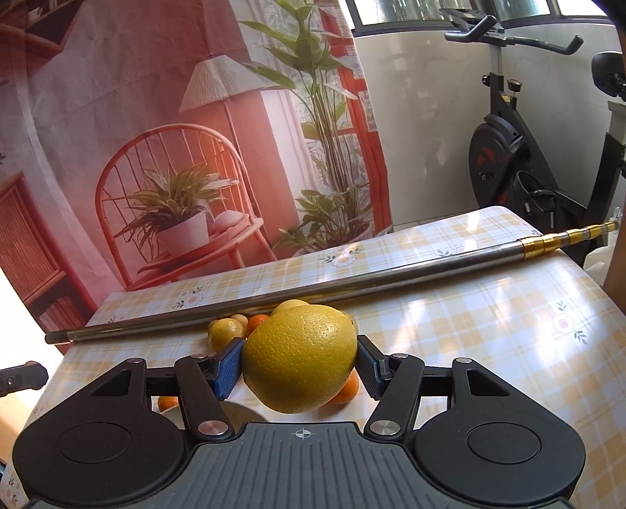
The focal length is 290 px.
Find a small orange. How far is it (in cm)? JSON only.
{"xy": [353, 387], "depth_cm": 24.4}
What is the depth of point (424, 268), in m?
0.34
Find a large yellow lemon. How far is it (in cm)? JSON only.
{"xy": [298, 358], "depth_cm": 11.2}
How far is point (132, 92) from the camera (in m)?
0.50
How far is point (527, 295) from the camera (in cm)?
27.3
